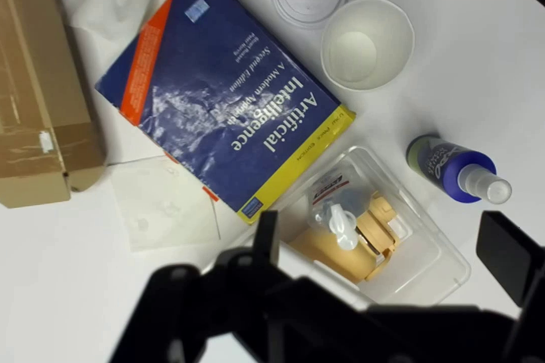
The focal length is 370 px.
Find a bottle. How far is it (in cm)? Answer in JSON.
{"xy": [458, 168], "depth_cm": 33.2}
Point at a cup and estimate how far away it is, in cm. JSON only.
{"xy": [368, 33], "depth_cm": 42.5}
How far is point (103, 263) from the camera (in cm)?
52.1
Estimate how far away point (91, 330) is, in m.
0.547
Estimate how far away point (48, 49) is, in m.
0.404
